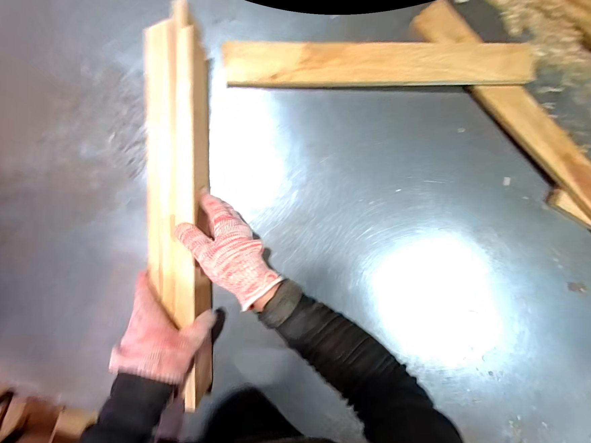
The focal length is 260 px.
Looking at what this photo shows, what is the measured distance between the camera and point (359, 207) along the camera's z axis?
43.7 cm

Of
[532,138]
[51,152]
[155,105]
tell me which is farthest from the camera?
[532,138]

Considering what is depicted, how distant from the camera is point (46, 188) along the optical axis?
36.9cm

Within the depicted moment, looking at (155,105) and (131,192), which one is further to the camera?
(131,192)

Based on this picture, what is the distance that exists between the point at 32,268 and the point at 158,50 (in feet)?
1.157

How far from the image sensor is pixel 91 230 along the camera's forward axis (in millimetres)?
383

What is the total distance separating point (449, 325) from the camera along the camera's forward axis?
46.8cm

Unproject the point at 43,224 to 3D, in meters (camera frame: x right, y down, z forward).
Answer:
(-0.359, 0.004, 0.371)

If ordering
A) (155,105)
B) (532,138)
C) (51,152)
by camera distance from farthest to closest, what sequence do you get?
(532,138)
(51,152)
(155,105)

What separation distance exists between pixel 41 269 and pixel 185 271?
22.8cm

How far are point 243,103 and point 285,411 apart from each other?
0.497 m

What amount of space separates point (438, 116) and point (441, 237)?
0.209m

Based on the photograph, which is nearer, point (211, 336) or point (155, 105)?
point (155, 105)

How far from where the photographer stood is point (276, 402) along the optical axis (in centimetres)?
42.1

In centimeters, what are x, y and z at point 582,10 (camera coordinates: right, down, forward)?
(50.3, -37.1, 45.6)

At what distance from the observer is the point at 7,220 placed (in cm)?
36.5

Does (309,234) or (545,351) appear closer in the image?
(309,234)

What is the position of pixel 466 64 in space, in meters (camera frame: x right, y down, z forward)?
(0.272, -0.251, 0.414)

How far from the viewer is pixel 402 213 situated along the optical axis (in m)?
0.449

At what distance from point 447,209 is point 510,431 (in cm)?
43.2

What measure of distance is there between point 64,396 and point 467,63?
0.800m

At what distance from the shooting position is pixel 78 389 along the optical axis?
0.385m

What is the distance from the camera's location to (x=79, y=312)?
0.392 meters
